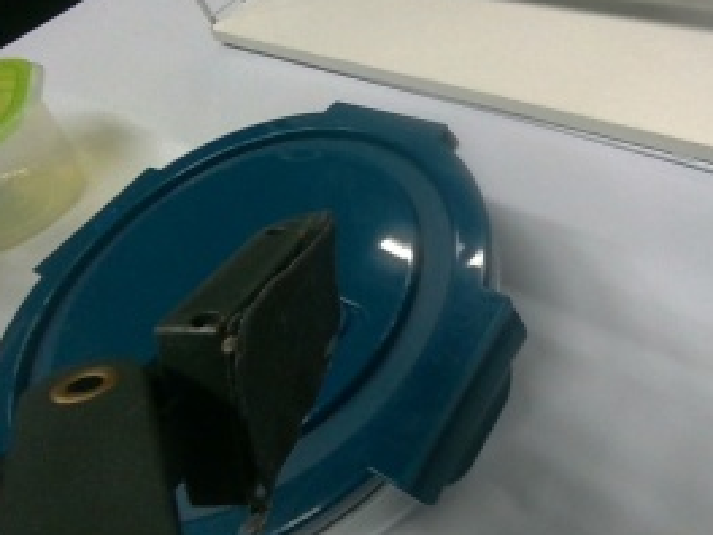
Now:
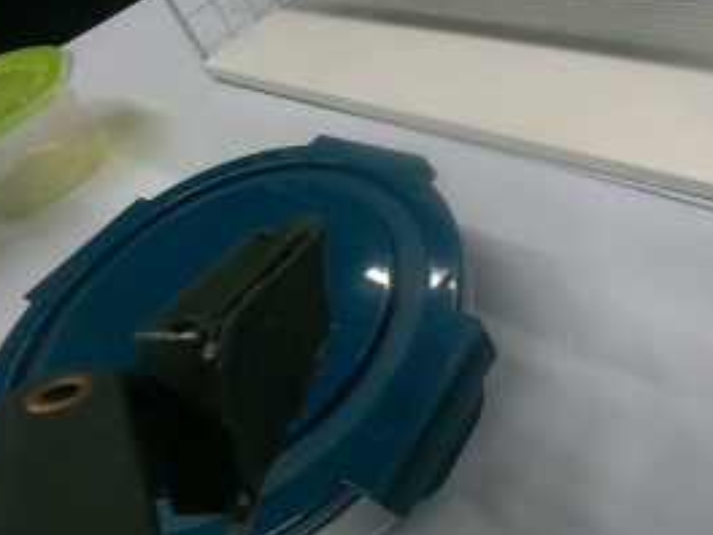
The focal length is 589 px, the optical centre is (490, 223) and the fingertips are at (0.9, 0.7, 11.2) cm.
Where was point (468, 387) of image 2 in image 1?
[497, 370]
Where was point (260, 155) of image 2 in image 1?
[273, 123]
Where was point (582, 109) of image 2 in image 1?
[608, 75]
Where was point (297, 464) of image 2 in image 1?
[318, 449]
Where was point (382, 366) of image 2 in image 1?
[407, 345]
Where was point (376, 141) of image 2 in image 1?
[396, 109]
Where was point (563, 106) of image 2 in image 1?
[589, 72]
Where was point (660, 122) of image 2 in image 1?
[691, 90]
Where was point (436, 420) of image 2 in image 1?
[465, 405]
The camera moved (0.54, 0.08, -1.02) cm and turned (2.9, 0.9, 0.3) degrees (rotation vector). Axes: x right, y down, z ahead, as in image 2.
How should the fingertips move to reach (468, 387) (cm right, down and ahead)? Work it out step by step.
Match in image 1: (497, 370)
Lens distortion: small
With the camera's turn undone = (497, 370) rotated by (-2.9, -0.9, -0.3) degrees = (489, 402)
Disparity in x = 489 - 468 = 21 px
Pixels from centre = 489 - 490 = -1 px
Depth = (focal length × move right - pixels from centre × move ahead) / disparity = (589 × 0.54 - (-1) × (-1.02)) / 21 = (318.06 - 1.02) / 21 = 317.04 / 21 = 15.1 cm
Right of the camera = (x - centre x) × depth / focal length = (468 - 490) × 15.1 / 589 = -0.6 cm
Down from the camera = (y - centre y) × depth / focal length = (387 - 223) × 15.1 / 589 = 4.2 cm
Offset = (right, down, depth) - fingertips = (-0.6, 4.2, 15.1) - (0.9, 0.7, 11.2) = (-1.5, 3.5, 3.9) cm
Would closing now pinch that exact spot? no
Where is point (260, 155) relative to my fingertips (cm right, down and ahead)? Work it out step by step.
Match in image 1: (273, 123)
Lens distortion: small
With the camera's turn undone = (273, 123) rotated by (-2.9, -0.9, -0.3) degrees = (264, 154)
Disparity in x = 264 - 260 = 4 px, too small to triangulate
Estimated depth ≈ 22.1 cm
Right of the camera = (x - centre x) × depth / focal length = (260 - 490) × 22.1 / 589 = -8.6 cm
Down from the camera = (y - centre y) × depth / focal length = (155 - 223) × 22.1 / 589 = -2.6 cm
Offset = (right, down, depth) - fingertips = (-8.6, -2.6, 22.1) - (0.9, 0.7, 11.2) = (-9.5, -3.3, 10.9) cm
Would closing now pinch that exact spot? no
